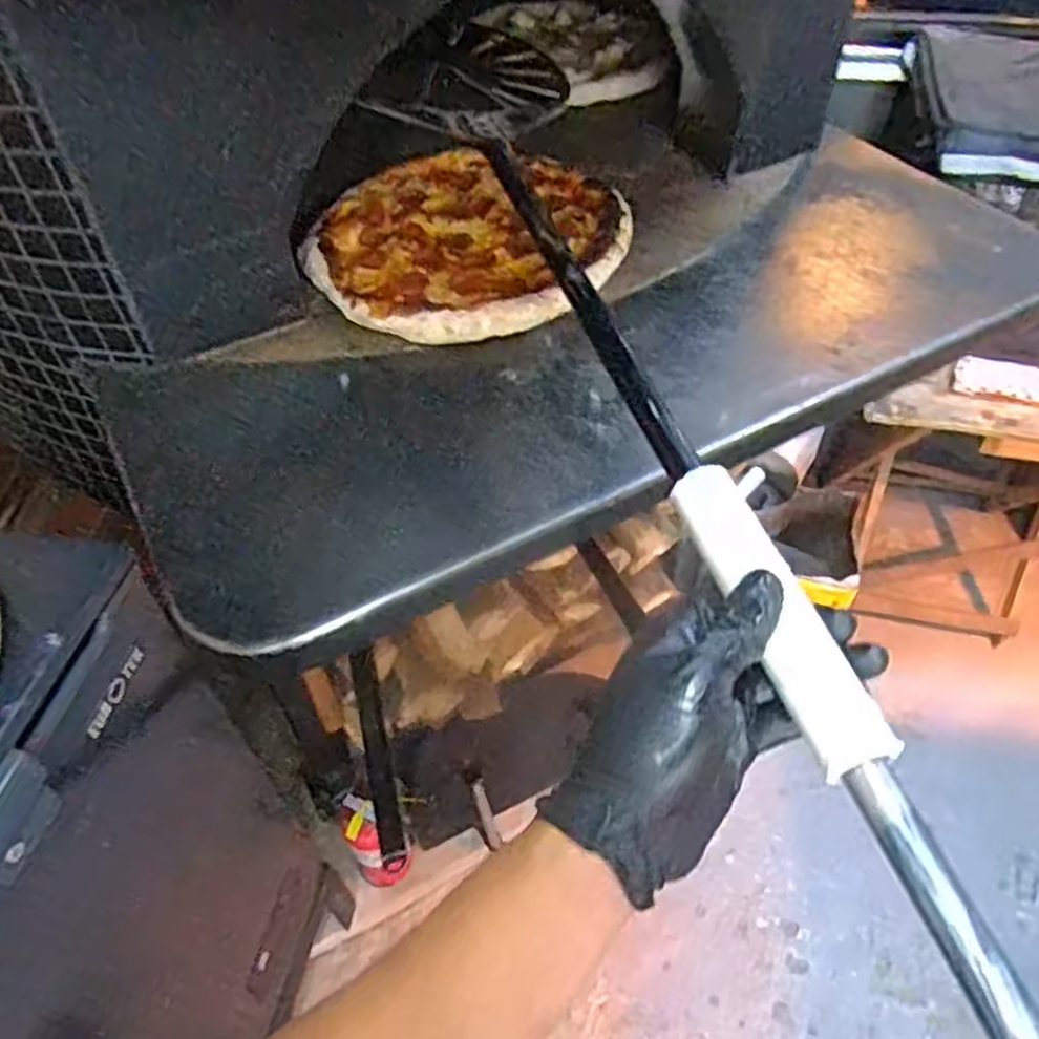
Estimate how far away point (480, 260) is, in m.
0.74
